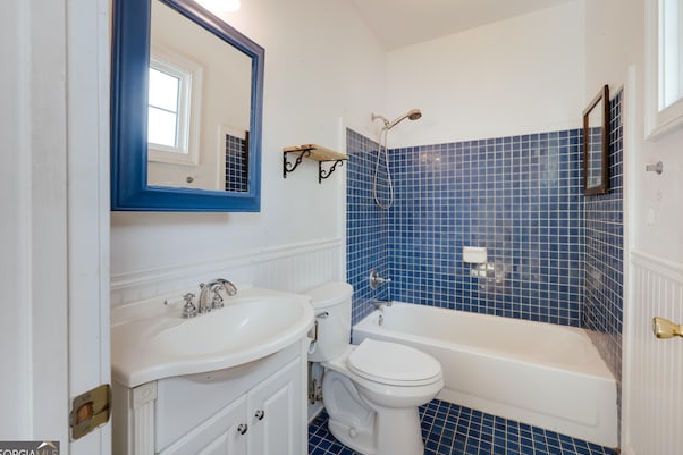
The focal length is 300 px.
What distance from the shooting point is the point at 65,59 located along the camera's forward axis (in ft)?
1.33

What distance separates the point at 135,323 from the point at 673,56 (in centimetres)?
200

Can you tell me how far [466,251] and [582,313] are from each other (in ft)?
2.90

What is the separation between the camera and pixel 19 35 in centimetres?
36

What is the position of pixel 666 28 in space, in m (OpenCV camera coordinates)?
(1.18, -0.72, 1.05)

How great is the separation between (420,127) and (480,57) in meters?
0.70

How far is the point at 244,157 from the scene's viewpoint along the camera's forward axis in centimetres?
128

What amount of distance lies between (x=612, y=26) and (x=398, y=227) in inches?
73.5

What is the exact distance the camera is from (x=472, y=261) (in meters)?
2.42

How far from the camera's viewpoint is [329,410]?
1.73m

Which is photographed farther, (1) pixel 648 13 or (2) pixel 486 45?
(2) pixel 486 45

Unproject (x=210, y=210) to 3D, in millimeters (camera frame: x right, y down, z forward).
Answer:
(-482, -64, 1133)

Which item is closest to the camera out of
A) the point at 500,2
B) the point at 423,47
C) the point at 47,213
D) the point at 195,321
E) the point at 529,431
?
the point at 47,213

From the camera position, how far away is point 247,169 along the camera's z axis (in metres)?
1.29

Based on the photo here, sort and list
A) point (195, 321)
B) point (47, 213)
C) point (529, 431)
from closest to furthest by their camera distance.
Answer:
point (47, 213) < point (195, 321) < point (529, 431)

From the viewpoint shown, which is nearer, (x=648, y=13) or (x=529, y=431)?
(x=648, y=13)

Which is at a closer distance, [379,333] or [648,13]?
[648,13]

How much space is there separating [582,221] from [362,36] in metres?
2.15

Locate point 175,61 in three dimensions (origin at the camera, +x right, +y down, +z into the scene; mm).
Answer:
(-563, -564, 1037)

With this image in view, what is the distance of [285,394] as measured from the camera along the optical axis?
3.50 feet

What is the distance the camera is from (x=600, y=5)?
1.77m

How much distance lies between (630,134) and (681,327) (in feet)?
3.97

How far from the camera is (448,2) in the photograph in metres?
2.12
